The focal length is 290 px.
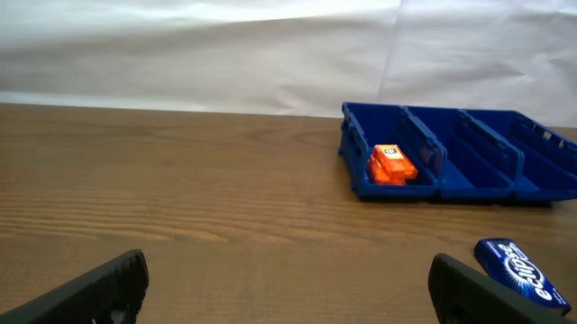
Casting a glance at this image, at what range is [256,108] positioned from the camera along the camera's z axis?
58.8cm

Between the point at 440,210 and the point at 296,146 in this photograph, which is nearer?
the point at 440,210

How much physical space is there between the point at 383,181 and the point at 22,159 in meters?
0.516

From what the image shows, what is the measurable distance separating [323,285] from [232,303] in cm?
8.7

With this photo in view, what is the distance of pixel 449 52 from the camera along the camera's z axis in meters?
0.535

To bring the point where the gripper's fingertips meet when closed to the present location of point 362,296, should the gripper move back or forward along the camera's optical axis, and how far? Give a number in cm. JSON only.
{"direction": "forward", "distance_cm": 17.5}

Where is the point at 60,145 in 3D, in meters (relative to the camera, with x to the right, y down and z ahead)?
(-0.354, -0.028, 0.463)

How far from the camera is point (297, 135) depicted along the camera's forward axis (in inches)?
21.10

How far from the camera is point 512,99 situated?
1.917ft

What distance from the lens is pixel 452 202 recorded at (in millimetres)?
396

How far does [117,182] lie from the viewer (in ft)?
1.292

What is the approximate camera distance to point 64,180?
391mm

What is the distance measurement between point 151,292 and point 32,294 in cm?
10.3

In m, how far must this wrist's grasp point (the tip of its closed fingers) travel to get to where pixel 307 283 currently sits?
0.203

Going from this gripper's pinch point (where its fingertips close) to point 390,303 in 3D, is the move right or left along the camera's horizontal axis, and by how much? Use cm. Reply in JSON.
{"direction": "right", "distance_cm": 10.0}

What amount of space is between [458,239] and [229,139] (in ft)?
1.198

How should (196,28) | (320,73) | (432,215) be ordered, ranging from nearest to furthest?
(432,215)
(196,28)
(320,73)

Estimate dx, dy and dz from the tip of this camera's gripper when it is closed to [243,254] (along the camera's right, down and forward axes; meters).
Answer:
(-0.040, 0.060, 0.209)

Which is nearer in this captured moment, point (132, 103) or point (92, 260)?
point (92, 260)

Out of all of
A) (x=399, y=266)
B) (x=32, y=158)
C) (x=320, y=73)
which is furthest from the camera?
(x=320, y=73)

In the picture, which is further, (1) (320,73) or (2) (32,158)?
(1) (320,73)

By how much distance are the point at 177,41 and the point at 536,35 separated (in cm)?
64.9

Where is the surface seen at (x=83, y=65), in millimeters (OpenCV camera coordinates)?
(-372, -183, 543)

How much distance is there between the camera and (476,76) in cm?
56.1

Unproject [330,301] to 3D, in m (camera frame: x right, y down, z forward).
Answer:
(0.044, 0.127, 0.265)

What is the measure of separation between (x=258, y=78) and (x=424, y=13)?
1.023 ft

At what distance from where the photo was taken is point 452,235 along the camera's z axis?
0.344 m
